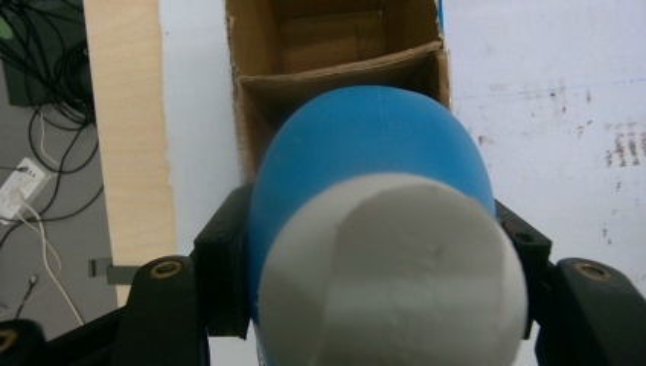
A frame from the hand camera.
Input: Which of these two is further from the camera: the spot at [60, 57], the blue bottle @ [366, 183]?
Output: The spot at [60, 57]
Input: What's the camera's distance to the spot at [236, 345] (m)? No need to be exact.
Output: 0.34 m
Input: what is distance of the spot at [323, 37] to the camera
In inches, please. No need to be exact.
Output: 12 in
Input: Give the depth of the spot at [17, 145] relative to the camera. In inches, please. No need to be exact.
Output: 43 in
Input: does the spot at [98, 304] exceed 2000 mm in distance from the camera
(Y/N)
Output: N
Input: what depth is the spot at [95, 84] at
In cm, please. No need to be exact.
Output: 35 cm
